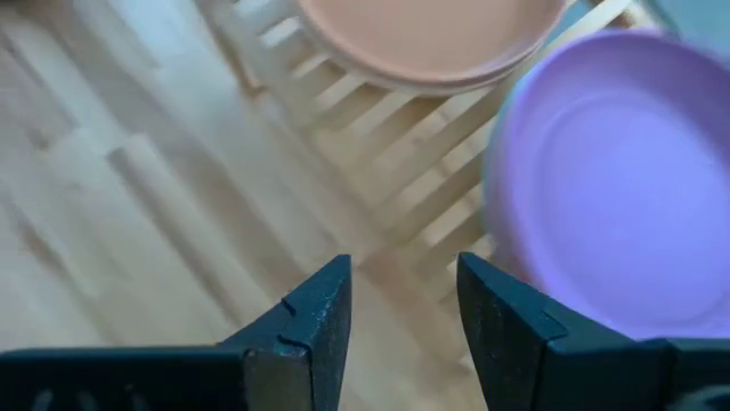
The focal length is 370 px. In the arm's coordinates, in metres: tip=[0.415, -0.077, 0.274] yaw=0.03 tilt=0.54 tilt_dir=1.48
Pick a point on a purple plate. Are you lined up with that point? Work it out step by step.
Purple plate: pixel (614, 171)
Going straight down, the gripper lands at: (360, 270)
Gap right in the picture ≈ 0.136 m
Gap up in the picture ≈ 0.055 m
Picture right, in the arm's axes = (cos(yaw), sin(yaw)) = (cos(0.03), sin(0.03)) = (1.000, 0.030)
Picture up, in the arm's axes = (-sin(yaw), cos(yaw)) = (-0.030, 1.000)
Move = gap right × picture right + gap up × picture up = 0.136 × (1.000, 0.030) + 0.055 × (-0.030, 1.000) = (0.134, 0.059) m
Target = tip + move = (0.415, -0.077) + (0.134, 0.059) = (0.549, -0.018) m
Length of the move = √(0.134² + 0.059²) = 0.146 m
Lined up (within 0.02 m)? 0.146 ≥ 0.02, so no
